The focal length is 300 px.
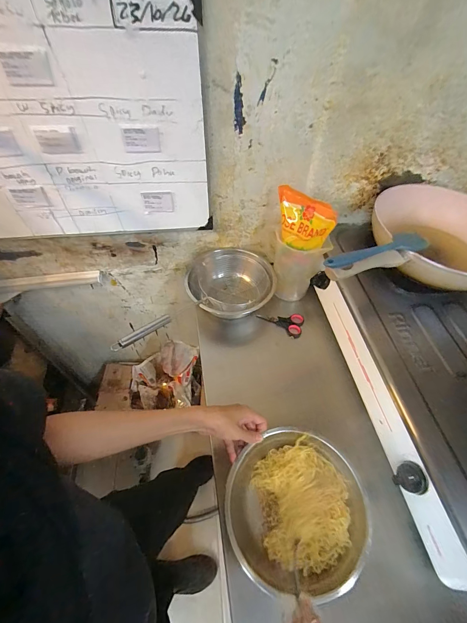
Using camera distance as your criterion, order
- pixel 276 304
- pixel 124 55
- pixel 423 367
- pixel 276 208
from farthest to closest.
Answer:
pixel 276 304, pixel 276 208, pixel 423 367, pixel 124 55

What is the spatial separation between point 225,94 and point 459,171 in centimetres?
59.5

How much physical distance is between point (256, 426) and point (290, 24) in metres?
0.654

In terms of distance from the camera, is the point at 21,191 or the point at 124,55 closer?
the point at 124,55

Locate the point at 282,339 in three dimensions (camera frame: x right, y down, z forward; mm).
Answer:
(133, 75, 801)

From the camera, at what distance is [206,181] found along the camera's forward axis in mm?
623

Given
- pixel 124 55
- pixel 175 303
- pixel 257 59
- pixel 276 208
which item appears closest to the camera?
pixel 124 55

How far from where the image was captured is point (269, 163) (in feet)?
2.049

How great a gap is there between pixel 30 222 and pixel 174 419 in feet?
1.706

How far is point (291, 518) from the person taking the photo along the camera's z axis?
428 mm

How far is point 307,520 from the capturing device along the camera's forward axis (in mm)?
417

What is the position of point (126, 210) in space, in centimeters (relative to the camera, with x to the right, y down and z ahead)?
(-22.8, -21.6, 63.2)

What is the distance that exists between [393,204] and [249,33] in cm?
44.1

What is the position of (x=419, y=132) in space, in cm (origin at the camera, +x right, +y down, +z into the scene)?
(39.2, -37.7, 62.5)

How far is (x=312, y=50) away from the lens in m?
0.506

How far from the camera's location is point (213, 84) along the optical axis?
0.536m

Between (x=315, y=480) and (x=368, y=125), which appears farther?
(x=368, y=125)

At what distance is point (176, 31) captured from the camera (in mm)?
420

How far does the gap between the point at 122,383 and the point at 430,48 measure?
3.892 feet

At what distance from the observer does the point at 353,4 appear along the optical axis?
1.584ft

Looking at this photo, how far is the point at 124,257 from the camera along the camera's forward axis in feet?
2.447

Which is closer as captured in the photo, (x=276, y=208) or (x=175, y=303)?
(x=276, y=208)
